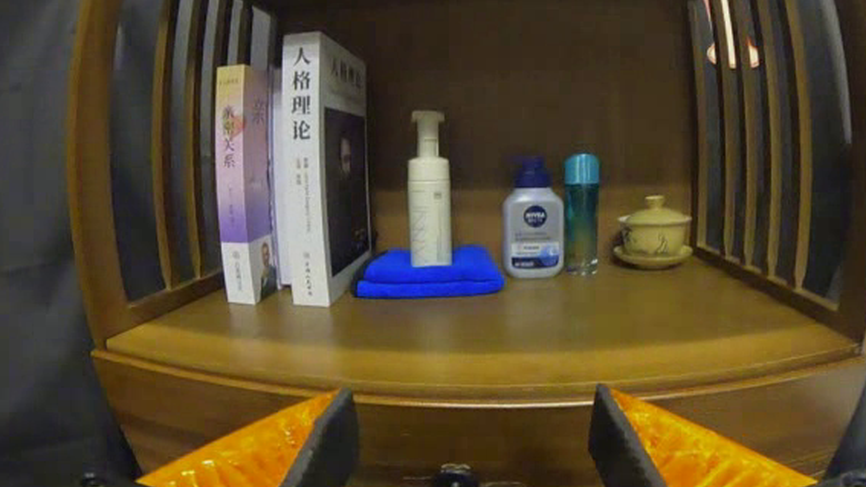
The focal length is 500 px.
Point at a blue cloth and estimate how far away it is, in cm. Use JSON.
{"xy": [469, 277], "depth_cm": 45.1}
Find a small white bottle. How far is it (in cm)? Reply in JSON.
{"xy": [429, 197], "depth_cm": 49.8}
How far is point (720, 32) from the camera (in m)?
0.475
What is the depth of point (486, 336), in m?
0.346
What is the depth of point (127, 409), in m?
0.269
